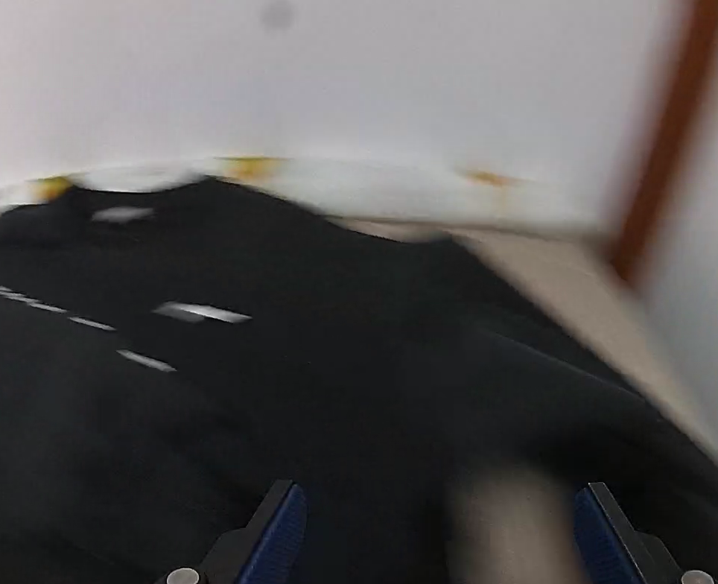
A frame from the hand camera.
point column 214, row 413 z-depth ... 22.5 centimeters.
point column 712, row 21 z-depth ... 30.9 centimeters.
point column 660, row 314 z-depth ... 46.7 centimeters.
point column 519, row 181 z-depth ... 47.1 centimeters.
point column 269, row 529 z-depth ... 8.6 centimeters.
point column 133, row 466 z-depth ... 19.7 centimeters.
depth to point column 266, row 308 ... 29.9 centimeters.
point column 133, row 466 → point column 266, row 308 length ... 13.4 centimeters.
